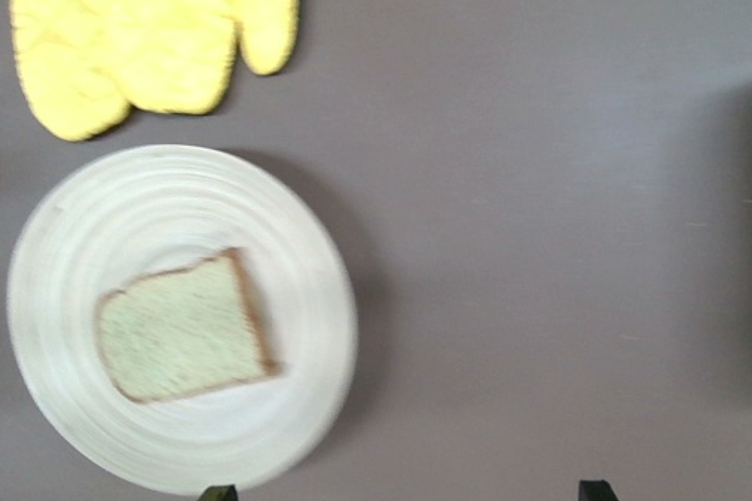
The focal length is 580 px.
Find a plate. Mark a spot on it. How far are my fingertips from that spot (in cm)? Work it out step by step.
Where the fingertips would meet: pixel (410, 492), depth ≈ 16.4 cm
Plate: pixel (73, 266), depth ≈ 49.5 cm
Ahead = object depth - fingertip depth = 49.5 - 16.4 = 33.1 cm
Right of the fingertips ≈ -31.4 cm
Down from the fingertips ≈ -7.4 cm
Total distance = √(ahead² + right² + down²) = √(33.1² + (-31.4)² + (-7.4)²) = 46.2 cm
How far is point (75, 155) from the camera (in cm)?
50.6
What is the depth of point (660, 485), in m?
0.502
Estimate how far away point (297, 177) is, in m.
0.493
